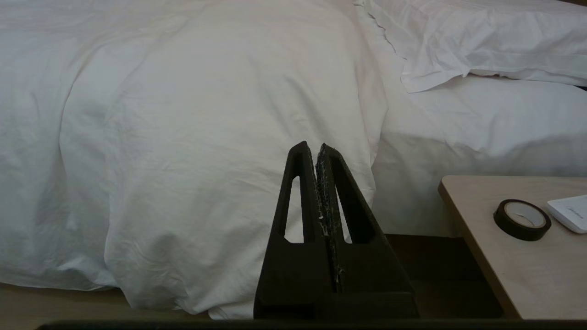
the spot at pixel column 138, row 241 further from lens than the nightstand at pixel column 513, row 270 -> yes
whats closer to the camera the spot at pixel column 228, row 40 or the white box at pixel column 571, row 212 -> the white box at pixel column 571, row 212
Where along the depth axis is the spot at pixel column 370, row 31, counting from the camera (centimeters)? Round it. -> 83 centimeters
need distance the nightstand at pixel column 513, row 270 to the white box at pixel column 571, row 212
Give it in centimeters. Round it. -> 13 centimeters
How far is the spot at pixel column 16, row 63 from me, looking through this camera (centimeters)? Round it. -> 51 centimeters
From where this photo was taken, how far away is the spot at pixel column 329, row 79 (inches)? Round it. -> 17 inches
